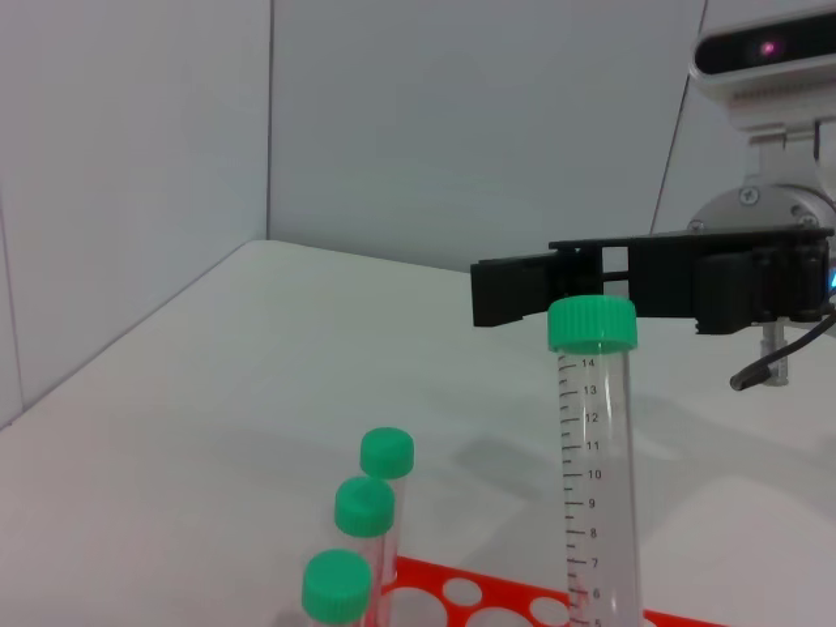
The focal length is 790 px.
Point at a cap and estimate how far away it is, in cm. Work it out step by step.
Position in the image: (337, 575)
Edge pixels: (304, 584), (370, 590)
Size in the image = √((370 - 304)² + (590 - 584)²) = 66 px
Actual size ≈ 2.0 cm
Depth = focal length · actual size / size in the image = 790 · 2.0 / 66 = 23.9 cm
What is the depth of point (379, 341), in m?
0.635
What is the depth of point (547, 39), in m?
0.701
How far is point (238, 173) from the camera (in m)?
0.732
